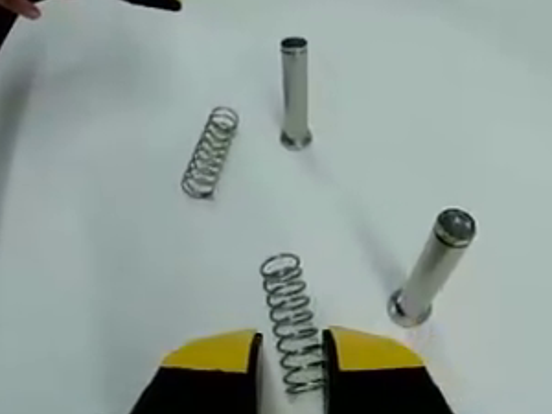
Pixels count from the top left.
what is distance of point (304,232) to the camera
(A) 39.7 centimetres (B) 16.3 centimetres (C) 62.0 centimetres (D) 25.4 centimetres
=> B
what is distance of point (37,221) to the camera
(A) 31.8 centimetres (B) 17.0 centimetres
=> B
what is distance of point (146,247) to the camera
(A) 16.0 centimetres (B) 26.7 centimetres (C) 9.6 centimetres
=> A
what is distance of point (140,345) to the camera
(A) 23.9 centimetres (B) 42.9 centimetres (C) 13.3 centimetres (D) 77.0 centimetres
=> C
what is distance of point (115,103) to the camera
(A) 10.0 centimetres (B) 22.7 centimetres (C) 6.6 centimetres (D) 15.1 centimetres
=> B
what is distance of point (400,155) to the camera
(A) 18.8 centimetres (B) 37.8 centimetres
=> A
